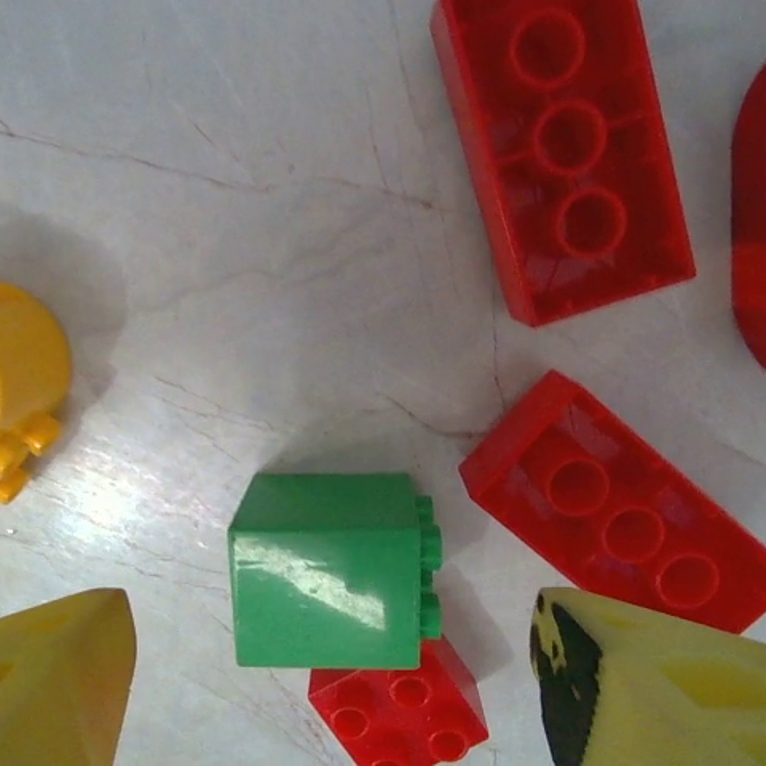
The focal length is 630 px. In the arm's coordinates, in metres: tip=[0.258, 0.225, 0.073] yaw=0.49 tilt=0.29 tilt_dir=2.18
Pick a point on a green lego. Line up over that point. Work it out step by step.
Green lego: at (326, 568)
Where the gripper would land: (336, 537)
Offset right in the picture ≈ -0.002 m
Offset up in the picture ≈ -0.007 m
Picture right, in the arm's axes = (cos(yaw), sin(yaw)) = (cos(0.49), sin(0.49)) = (0.882, 0.471)
Picture up, in the arm's axes = (-sin(yaw), cos(yaw)) = (-0.471, 0.882)
Move = offset right · picture right + offset up · picture up = -0.002 · (0.882, 0.471) + (-0.007) · (-0.471, 0.882) = (0.002, -0.007) m
New position = tip + move = (0.258, 0.225) + (0.002, -0.007) = (0.260, 0.218) m
Distance to move = √(0.002² + (-0.007)²) = 0.007 m
Lined up before moving (within 0.02 m)? 0.007 < 0.02, so yes
